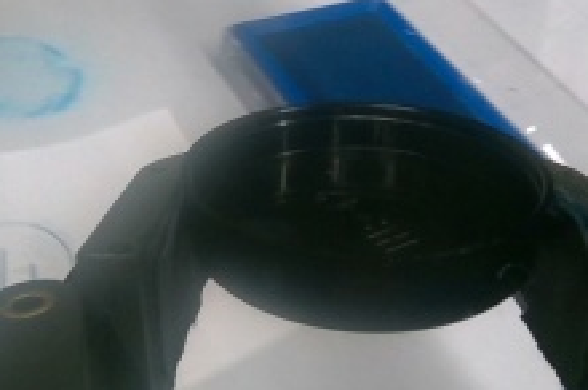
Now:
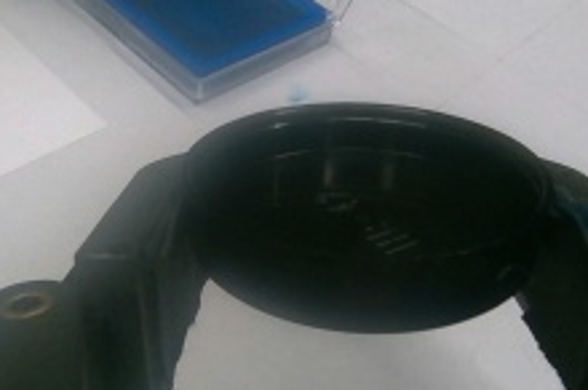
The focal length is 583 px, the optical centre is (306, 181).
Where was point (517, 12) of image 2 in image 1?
out of view
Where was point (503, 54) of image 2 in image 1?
out of view
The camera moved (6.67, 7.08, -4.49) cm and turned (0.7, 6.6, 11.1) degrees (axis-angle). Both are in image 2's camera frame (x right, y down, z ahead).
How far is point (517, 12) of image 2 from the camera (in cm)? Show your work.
In image 1: out of view, so can't triangulate
Estimated depth ~ 35.8 cm
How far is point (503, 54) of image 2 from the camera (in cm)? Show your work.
In image 1: out of view, so can't triangulate
Estimated depth ~ 32.2 cm
